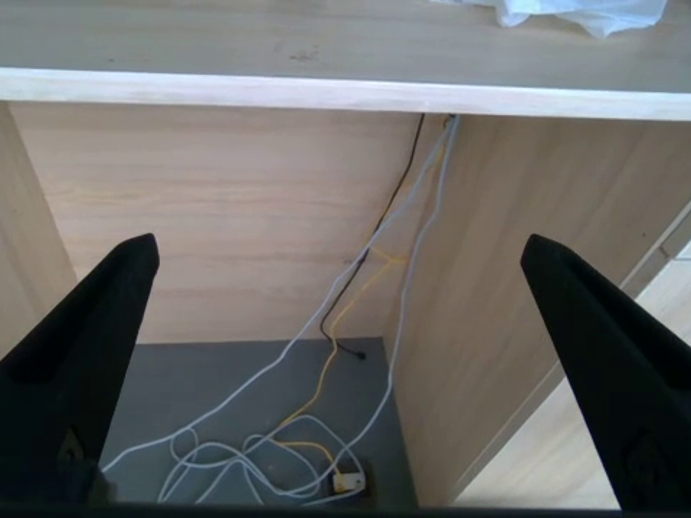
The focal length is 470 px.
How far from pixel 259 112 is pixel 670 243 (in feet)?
1.974

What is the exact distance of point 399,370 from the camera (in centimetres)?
114.0

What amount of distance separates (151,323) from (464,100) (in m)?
1.047

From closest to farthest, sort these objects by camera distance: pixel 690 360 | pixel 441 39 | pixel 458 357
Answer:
pixel 690 360
pixel 441 39
pixel 458 357

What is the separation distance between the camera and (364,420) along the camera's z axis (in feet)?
3.701

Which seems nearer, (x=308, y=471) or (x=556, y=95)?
(x=556, y=95)

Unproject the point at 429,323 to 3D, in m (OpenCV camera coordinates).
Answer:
(0.164, 0.127, 0.954)

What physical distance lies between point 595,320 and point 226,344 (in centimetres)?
117.9

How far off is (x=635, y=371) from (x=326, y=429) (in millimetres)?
1079

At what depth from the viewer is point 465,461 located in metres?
0.818

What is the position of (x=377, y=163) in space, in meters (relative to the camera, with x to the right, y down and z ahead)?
(0.059, -0.171, 0.889)

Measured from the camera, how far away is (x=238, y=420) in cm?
108.8

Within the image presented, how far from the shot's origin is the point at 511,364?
67.9cm

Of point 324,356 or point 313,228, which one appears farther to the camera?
point 324,356

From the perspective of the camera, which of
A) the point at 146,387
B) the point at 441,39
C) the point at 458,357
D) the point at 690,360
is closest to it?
the point at 690,360

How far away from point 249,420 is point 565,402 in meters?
0.711

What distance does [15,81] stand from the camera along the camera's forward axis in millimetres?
237

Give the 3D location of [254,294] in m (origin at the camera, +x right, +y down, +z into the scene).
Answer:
(-0.210, 0.084, 1.105)

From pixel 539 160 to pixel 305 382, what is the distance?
30.29 inches

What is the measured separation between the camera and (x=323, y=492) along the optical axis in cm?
102.0

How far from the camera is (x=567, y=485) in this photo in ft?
2.750

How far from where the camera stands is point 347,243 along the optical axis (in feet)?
3.361

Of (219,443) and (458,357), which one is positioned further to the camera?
(219,443)
